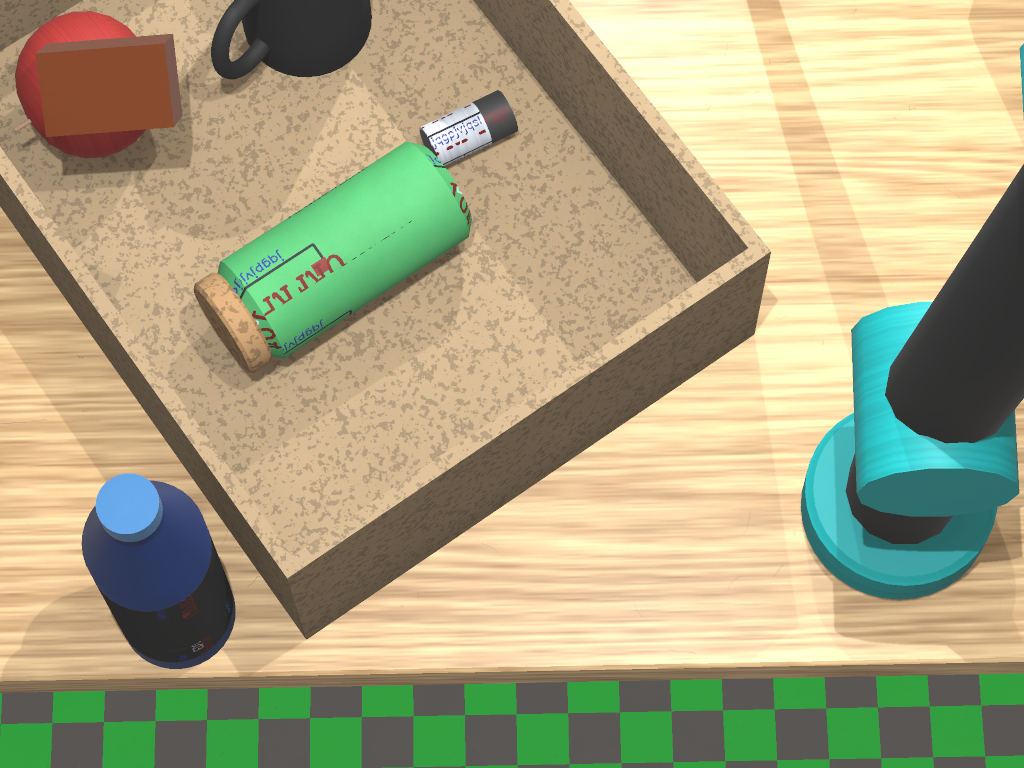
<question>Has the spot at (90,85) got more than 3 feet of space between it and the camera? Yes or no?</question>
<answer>yes</answer>
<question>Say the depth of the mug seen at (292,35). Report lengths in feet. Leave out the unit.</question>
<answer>5.1</answer>
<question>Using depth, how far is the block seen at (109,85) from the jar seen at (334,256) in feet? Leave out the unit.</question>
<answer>0.5</answer>
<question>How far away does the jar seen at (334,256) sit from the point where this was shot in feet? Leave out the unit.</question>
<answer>4.9</answer>
